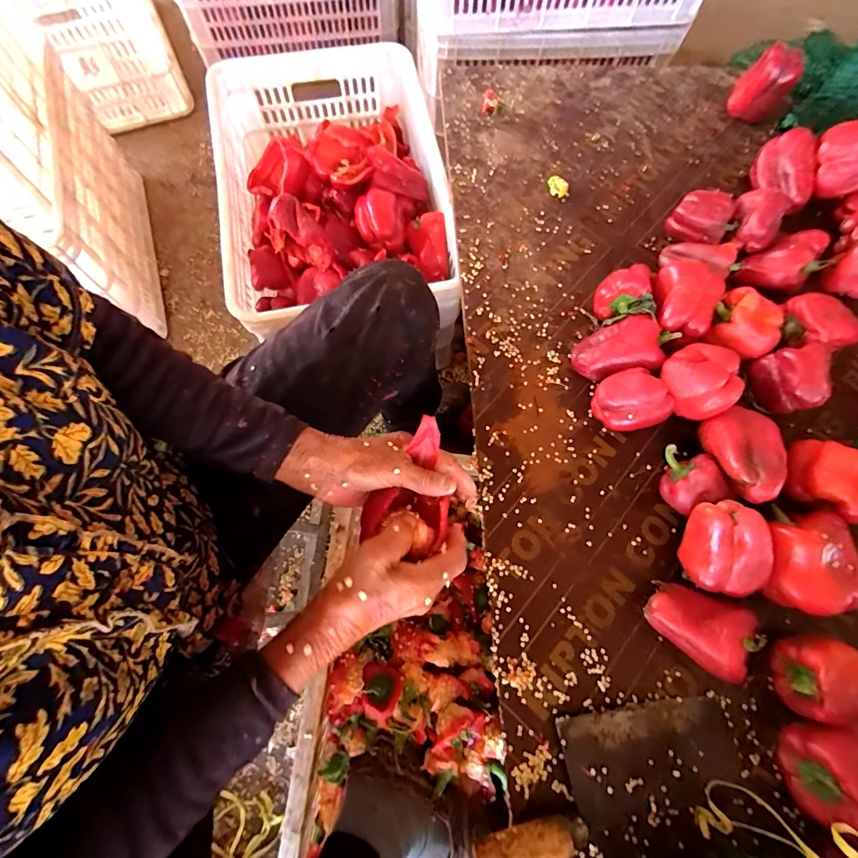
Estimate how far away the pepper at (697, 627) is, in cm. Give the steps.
Edge pixels: (651, 595), (756, 652)
True size ≈ 11.3 cm
Size in the image = sqrt((756 - 651)^2 + (652 - 595)^2) = 119 px
Focal length ≈ 410 px
Depth = focal length * true size / size in the image = 410 * 11.3 / 119 = 38.9 cm
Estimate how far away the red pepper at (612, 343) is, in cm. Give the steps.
Edge pixels: (570, 357), (659, 340)
True size ≈ 10.7 cm
Size in the image = sqrt((659 - 570)^2 + (357 - 340)^2) = 91 px
Depth = focal length * true size / size in the image = 410 * 10.7 / 91 = 48.2 cm
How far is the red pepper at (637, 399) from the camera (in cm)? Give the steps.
Edge pixels: (590, 400), (673, 400)
True size ≈ 9.2 cm
Size in the image = 673 - 590 = 83 px
Depth = focal length * true size / size in the image = 410 * 9.2 / 83 = 45.4 cm
